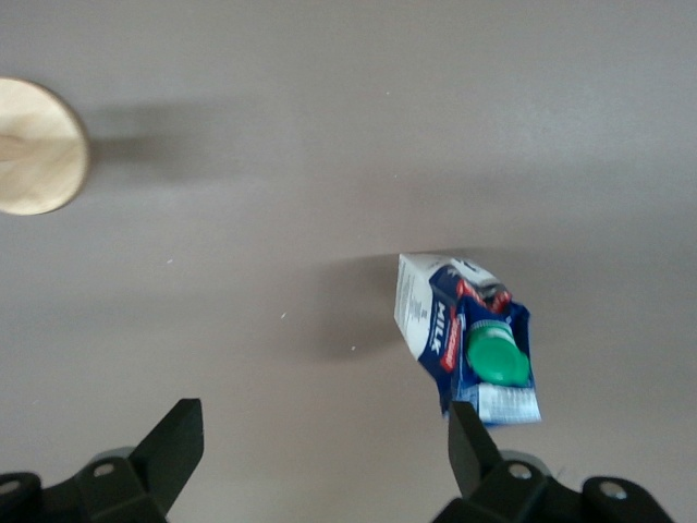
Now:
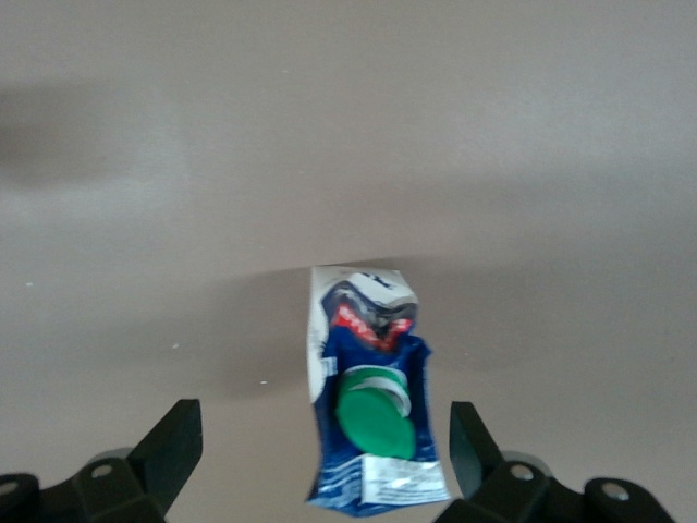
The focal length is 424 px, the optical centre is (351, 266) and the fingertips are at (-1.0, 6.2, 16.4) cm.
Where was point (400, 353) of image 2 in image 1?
[509, 314]
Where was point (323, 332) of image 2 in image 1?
[428, 303]
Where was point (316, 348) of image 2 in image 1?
[418, 316]
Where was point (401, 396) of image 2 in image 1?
[513, 344]
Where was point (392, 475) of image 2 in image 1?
[500, 398]
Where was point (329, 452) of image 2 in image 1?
[458, 381]
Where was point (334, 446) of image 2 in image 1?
[464, 376]
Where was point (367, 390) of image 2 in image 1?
[492, 336]
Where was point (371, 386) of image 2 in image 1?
[494, 333]
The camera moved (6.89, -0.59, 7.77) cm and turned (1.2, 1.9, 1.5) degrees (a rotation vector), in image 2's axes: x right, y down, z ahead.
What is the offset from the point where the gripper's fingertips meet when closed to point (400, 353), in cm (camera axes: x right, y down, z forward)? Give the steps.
In image 1: (509, 314)
Lens distortion: small
With the camera's turn undone = (509, 314) rotated by (-1.2, -1.9, -1.5) degrees = (495, 318)
Parallax in x = 495 - 400 = 95 px
Pixels from centre = 495 - 351 = 144 px
Depth = (focal length * move right - pixels from centre * move ahead) / parallax = (424 * 6.89 - 144 * 7.77) / 95 = (2921.36 - 1118.88) / 95 = 1802.48 / 95 = 19.0 cm
Right of the camera = (x - centre x) * depth / focal length = (400 - 351) * 19.0 / 424 = 2.2 cm
Down from the camera = (y - centre y) * depth / focal length = (353 - 266) * 19.0 / 424 = 3.9 cm
Offset = (right, down, depth) - fingertips = (2.2, 3.9, 19.0) - (-1.0, 6.2, 16.4) = (3.2, -2.3, 2.6) cm
Between the fingers? no
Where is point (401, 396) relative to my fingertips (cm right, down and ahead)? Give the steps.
In image 1: (513, 344)
Lens distortion: small
With the camera's turn undone = (513, 344) rotated by (-1.2, -1.9, -1.5) degrees = (500, 348)
Parallax in x = 500 - 401 = 99 px
Pixels from centre = 500 - 351 = 149 px
Depth = (focal length * move right - pixels from centre * move ahead) / parallax = (424 * 6.89 - 149 * 7.77) / 99 = (2921.36 - 1157.73) / 99 = 1763.63 / 99 = 17.8 cm
Right of the camera = (x - centre x) * depth / focal length = (401 - 351) * 17.8 / 424 = 2.1 cm
Down from the camera = (y - centre y) * depth / focal length = (396 - 266) * 17.8 / 424 = 5.5 cm
Offset = (right, down, depth) - fingertips = (2.1, 5.5, 17.8) - (-1.0, 6.2, 16.4) = (3.1, -0.7, 1.4) cm
Between the fingers? maybe
